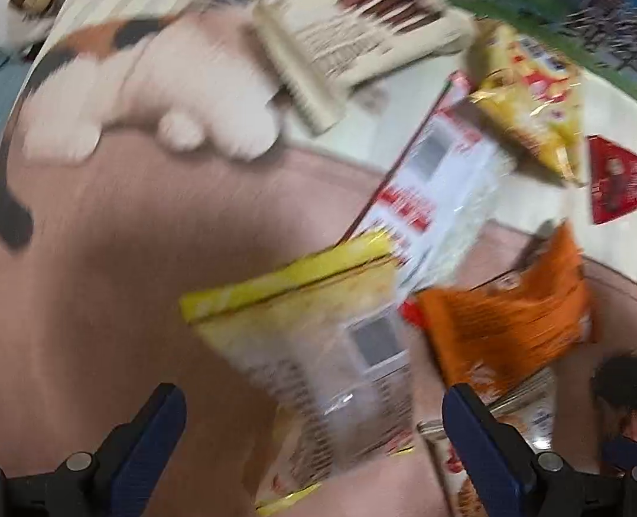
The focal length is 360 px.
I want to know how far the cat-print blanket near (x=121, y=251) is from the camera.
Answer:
168 millimetres
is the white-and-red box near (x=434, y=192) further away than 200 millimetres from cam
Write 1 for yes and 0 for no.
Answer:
0
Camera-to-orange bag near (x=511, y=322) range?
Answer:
147 millimetres
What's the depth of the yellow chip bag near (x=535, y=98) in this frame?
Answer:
157 millimetres
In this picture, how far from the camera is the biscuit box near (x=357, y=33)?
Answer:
152 millimetres
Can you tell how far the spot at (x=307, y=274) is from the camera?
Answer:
135 millimetres
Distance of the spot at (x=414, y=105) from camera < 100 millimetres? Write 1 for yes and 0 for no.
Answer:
0
